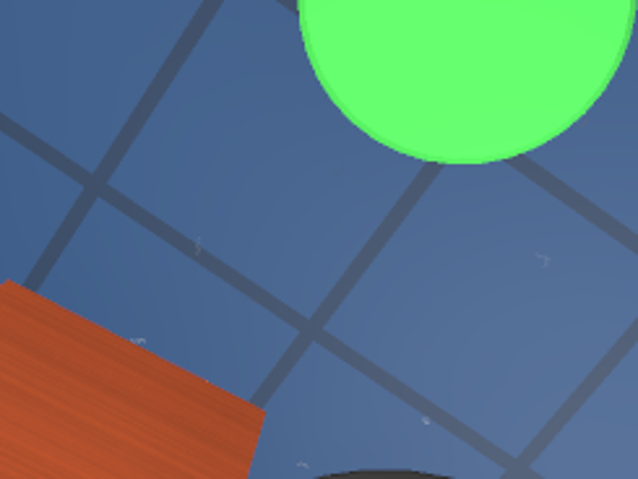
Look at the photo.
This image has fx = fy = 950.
- What depth does the camera see the spot at (x=423, y=173) at?
- 15.2 centimeters
- distance camera the spot at (x=555, y=264)
- 15.5 centimeters
- Which is nearer in depth, the spot at (x=407, y=97) or the spot at (x=425, y=425)?
- the spot at (x=407, y=97)
- Any idea how far the spot at (x=425, y=425) is from the spot at (x=423, y=173)?
- 4.4 centimeters
